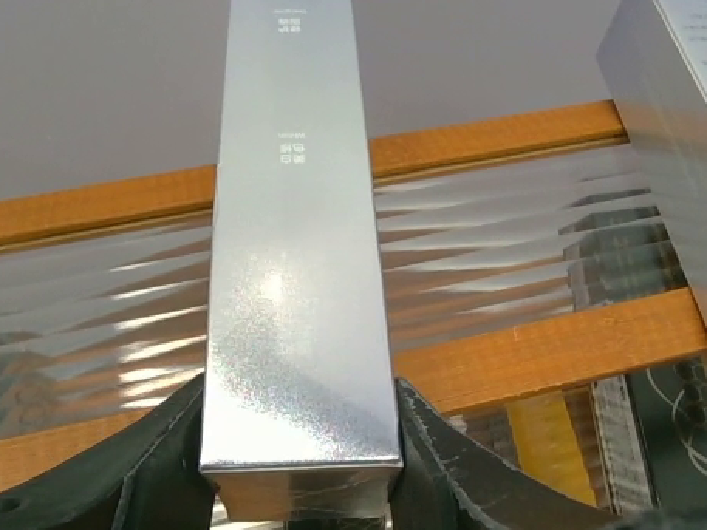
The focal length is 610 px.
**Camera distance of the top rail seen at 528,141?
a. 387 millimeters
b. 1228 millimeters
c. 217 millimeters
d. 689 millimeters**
c.

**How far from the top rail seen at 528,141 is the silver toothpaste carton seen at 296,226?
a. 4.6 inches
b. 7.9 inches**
a.

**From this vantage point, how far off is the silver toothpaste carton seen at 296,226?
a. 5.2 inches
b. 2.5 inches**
a.

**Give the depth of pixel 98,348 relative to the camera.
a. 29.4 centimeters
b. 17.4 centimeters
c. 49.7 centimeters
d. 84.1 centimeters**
b.

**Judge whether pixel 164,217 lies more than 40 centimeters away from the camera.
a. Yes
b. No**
b.

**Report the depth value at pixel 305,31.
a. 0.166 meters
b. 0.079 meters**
a.

